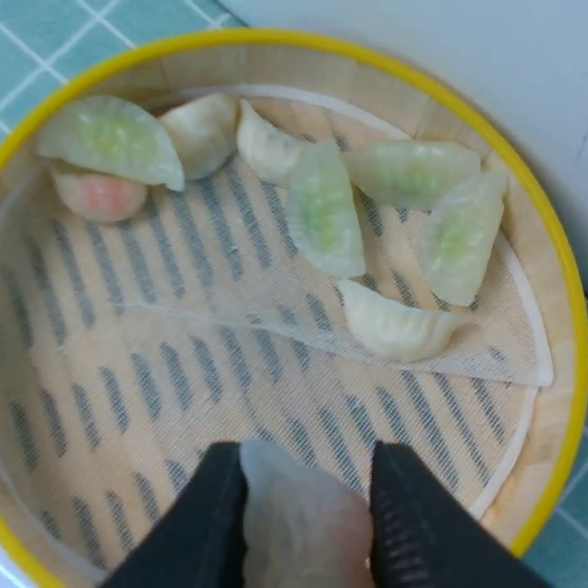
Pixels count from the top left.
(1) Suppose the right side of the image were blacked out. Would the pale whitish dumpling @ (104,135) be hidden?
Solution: No
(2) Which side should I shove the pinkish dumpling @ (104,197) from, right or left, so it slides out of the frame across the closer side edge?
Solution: Right
